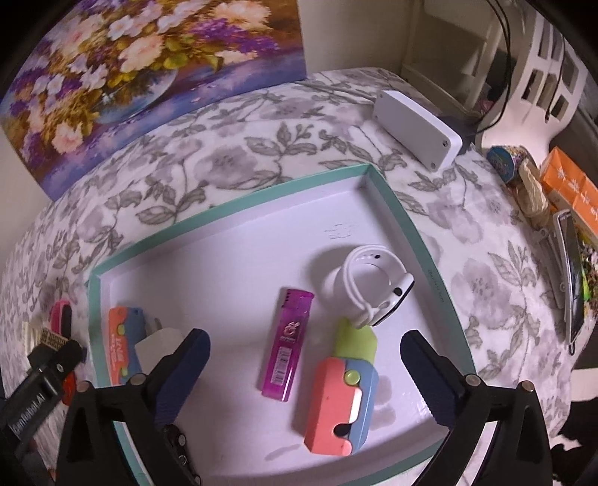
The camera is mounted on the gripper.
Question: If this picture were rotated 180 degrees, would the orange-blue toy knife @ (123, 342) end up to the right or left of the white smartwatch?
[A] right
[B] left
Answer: [A]

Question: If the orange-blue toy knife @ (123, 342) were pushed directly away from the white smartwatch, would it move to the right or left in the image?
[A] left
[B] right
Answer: [A]

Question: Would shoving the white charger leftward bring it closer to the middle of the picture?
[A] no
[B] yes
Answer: [A]

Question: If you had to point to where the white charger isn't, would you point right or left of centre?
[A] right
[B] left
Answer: [A]

